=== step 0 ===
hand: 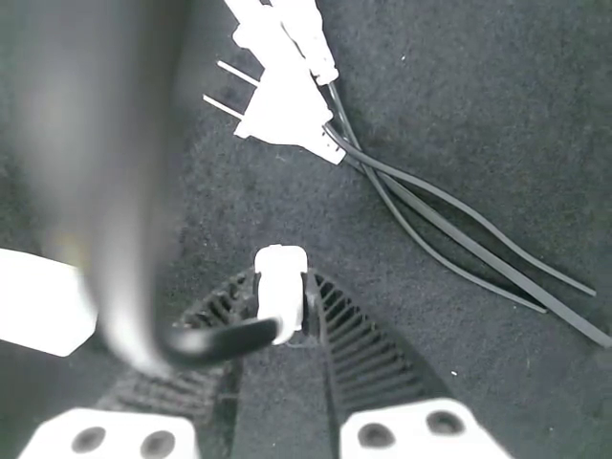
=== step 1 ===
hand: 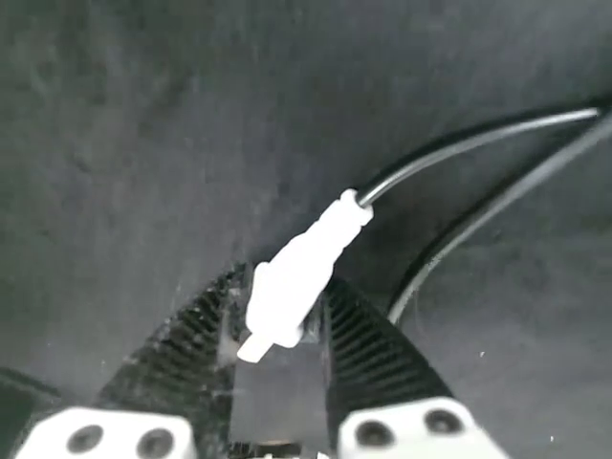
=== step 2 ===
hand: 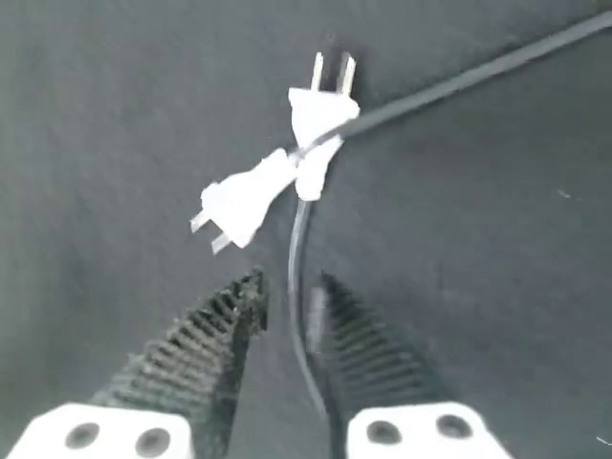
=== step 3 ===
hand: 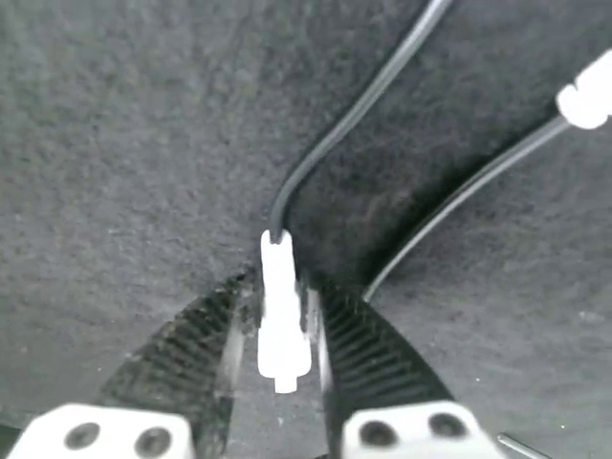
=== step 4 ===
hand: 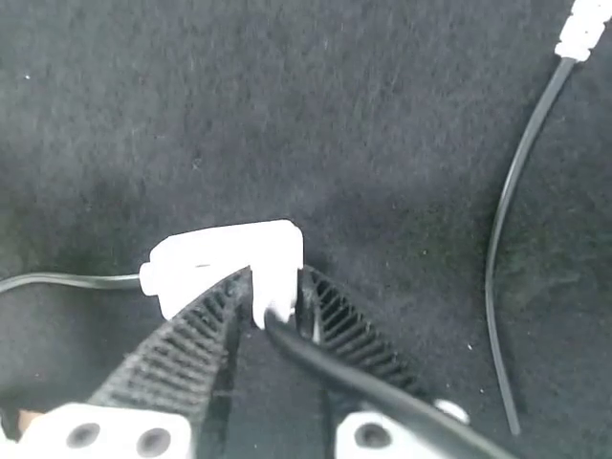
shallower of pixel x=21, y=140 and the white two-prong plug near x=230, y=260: The white two-prong plug near x=230, y=260
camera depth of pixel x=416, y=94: 14 cm
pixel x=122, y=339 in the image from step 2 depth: 22 cm
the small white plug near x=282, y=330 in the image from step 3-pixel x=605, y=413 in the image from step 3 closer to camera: The small white plug near x=282, y=330 in the image from step 3
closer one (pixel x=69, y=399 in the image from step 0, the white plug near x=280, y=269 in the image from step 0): The white plug near x=280, y=269 in the image from step 0
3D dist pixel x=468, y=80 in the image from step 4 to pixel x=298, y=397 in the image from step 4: 13 cm
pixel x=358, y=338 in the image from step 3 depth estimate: 10 cm
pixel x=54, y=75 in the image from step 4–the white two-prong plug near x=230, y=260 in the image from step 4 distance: 9 cm
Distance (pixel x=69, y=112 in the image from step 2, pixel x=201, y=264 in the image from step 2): 8 cm
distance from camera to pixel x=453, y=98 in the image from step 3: 8 cm
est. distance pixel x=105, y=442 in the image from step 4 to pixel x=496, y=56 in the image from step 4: 14 cm
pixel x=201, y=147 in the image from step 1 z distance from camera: 10 cm
